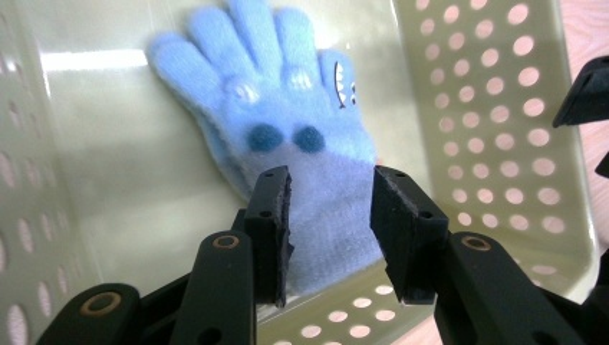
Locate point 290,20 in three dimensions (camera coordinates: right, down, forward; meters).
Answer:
(-0.007, -0.074, 0.152)

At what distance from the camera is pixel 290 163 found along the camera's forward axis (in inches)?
5.25

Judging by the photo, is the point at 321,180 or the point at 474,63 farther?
the point at 474,63

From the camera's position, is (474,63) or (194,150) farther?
(474,63)

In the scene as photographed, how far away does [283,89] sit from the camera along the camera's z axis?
0.139 meters

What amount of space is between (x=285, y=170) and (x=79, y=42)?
0.332 ft

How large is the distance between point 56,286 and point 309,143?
0.100 meters

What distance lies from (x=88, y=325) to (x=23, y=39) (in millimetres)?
119

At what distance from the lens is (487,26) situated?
0.529 feet

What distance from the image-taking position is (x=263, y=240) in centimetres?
7.2

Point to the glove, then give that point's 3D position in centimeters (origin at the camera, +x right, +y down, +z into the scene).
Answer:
(287,108), at (-0.7, -2.8, 13.7)

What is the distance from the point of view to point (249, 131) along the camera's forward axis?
0.126 meters

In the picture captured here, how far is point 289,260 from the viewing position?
12.8 centimetres

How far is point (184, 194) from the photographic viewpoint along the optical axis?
140 mm

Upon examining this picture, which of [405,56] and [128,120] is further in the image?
[405,56]

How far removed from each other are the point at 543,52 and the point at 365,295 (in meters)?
0.144

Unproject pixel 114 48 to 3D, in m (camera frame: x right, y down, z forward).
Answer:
(-0.079, -0.052, 0.128)

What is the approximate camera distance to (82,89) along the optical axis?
0.123 m
